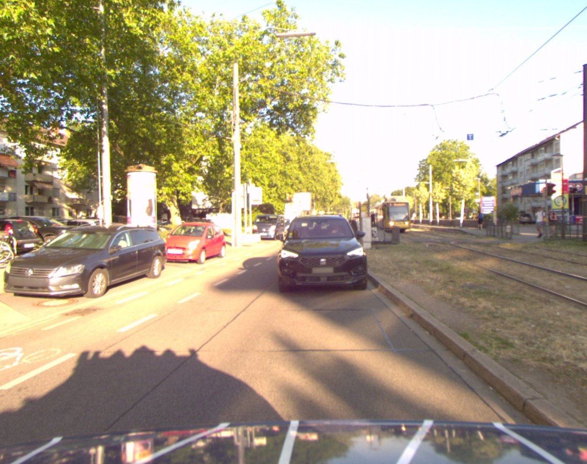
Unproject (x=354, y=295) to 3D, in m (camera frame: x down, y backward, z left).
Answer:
(1.34, -8.41, -1.30)

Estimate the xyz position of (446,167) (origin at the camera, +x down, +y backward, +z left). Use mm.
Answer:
(-12290, -74631, -29009)

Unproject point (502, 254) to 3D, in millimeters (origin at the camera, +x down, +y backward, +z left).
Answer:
(886, -15688, -8312)

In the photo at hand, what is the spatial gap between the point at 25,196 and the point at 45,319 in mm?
53067

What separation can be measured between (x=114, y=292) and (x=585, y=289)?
10449 mm

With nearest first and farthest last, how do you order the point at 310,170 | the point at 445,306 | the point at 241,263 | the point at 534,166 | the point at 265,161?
1. the point at 445,306
2. the point at 241,263
3. the point at 265,161
4. the point at 310,170
5. the point at 534,166

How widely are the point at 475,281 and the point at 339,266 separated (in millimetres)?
3572

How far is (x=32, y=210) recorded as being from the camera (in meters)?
51.9

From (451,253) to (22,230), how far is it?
1731 centimetres

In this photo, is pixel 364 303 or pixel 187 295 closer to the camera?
pixel 364 303

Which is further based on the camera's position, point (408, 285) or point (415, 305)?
point (408, 285)

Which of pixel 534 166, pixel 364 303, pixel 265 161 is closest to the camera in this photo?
pixel 364 303

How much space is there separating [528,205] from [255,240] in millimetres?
73085

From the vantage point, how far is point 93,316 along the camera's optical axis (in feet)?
24.2

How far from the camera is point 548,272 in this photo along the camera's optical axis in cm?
1087

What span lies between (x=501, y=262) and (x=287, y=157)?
49123mm

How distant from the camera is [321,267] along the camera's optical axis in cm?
761

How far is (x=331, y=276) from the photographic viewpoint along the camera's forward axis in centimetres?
773

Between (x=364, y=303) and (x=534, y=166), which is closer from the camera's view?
(x=364, y=303)

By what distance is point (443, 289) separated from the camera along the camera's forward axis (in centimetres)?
818

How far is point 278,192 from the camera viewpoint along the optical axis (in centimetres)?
5701

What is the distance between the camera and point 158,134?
23954 mm

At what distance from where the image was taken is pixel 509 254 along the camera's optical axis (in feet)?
50.7
